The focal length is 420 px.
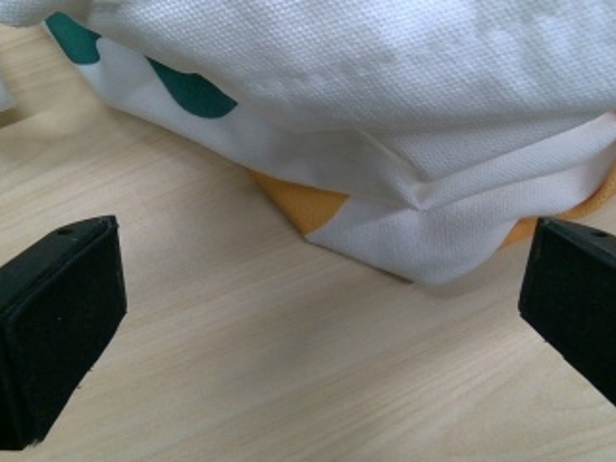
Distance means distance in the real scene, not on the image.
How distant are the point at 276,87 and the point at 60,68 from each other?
145 mm

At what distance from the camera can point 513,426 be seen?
14.3 cm

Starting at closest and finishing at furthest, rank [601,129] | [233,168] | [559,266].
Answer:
[559,266]
[601,129]
[233,168]

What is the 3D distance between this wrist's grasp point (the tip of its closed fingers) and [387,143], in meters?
0.029

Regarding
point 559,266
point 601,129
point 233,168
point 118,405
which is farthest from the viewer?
point 233,168

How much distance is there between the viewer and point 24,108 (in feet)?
0.571

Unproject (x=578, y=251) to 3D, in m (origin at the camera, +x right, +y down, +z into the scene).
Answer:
(0.051, 0.004, 0.080)

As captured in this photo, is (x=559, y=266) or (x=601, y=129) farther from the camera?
(x=601, y=129)

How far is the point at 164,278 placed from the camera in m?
0.156

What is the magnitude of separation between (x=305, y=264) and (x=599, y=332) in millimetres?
97

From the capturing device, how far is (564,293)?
0.275 feet

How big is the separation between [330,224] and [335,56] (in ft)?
0.240

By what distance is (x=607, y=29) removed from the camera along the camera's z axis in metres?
0.076

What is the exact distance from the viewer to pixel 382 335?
0.151 m

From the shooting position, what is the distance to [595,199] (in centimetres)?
12.6

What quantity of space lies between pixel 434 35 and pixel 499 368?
0.118 meters

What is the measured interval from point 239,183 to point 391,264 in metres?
0.067

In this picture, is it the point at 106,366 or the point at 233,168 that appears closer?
the point at 106,366

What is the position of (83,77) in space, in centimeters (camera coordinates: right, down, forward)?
(-9.8, -6.7, 17.8)

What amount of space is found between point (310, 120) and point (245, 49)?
0.021m

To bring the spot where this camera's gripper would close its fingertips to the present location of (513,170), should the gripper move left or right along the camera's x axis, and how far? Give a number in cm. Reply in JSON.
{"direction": "right", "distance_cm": 5.0}

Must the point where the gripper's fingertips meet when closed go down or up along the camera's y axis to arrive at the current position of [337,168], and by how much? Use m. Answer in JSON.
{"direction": "up", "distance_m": 0.020}

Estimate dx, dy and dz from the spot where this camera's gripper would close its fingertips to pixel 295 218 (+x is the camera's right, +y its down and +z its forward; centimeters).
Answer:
(-1.0, -0.7, 4.0)

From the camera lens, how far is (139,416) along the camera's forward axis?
0.468ft

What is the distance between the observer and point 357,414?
0.471ft

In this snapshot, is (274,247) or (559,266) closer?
(559,266)

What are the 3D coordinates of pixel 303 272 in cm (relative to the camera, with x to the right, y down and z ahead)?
(-0.2, 1.5, 15.6)
